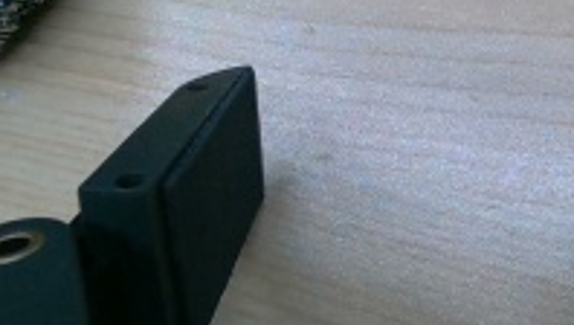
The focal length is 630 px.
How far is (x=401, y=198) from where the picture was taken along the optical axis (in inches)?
4.12

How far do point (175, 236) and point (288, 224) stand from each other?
3.9cm

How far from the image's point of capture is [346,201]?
10.6 cm

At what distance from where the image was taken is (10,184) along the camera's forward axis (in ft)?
0.387

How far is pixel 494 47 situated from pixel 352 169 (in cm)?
3.6

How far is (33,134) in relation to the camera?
0.121 meters

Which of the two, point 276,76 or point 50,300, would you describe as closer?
point 50,300

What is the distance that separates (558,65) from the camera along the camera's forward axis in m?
0.109

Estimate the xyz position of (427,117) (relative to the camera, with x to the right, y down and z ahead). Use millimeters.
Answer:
(25, -8, 110)

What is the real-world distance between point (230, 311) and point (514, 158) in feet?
0.171

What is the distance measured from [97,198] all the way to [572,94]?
0.266 feet

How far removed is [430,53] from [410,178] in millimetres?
25

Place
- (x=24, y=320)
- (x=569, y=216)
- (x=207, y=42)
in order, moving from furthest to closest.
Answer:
(x=207, y=42), (x=569, y=216), (x=24, y=320)

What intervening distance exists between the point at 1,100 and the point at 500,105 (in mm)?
90

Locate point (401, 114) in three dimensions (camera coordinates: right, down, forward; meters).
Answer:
(0.020, -0.008, 0.111)

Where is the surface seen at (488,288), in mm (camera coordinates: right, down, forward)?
(31, 20, 97)

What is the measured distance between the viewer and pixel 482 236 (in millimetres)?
100

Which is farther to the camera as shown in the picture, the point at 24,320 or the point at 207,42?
the point at 207,42

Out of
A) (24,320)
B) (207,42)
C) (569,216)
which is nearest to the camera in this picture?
(24,320)

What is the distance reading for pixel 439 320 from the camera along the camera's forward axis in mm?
96

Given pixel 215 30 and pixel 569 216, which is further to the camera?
pixel 215 30

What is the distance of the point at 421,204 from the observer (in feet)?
0.340

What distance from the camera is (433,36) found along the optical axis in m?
0.116
